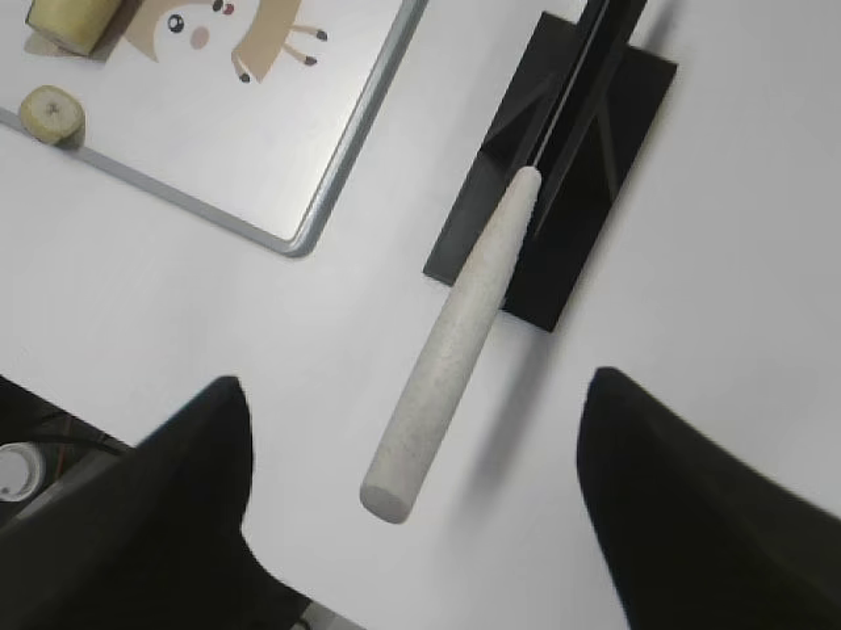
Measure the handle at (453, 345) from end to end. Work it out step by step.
Actual size: about 12.8 cm
Opposite edges: (377, 516), (533, 168)
Apparent size = sqrt((533 - 377)^2 + (516 - 168)^2) = 381 px
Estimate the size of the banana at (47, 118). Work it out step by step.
Actual size: about 3.1 cm
Opposite edges: (32, 134), (71, 95)
Apparent size = sqrt((71 - 32)^2 + (134 - 95)^2) = 55 px
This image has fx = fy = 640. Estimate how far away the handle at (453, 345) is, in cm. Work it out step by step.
Distance = focal length * actual size / apparent size = 640 * 12.8 / 381 = 21.5 cm
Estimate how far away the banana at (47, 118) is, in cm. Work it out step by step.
Distance = focal length * actual size / apparent size = 640 * 3.1 / 55 = 36.1 cm
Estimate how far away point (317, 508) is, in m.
0.36
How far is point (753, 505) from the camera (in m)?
0.07
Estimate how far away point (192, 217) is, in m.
0.38
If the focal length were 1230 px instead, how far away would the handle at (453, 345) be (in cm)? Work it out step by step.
Distance = focal length * actual size / apparent size = 1230 * 12.8 / 381 = 41.3 cm
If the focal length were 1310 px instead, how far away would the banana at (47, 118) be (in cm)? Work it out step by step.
Distance = focal length * actual size / apparent size = 1310 * 3.1 / 55 = 73.8 cm
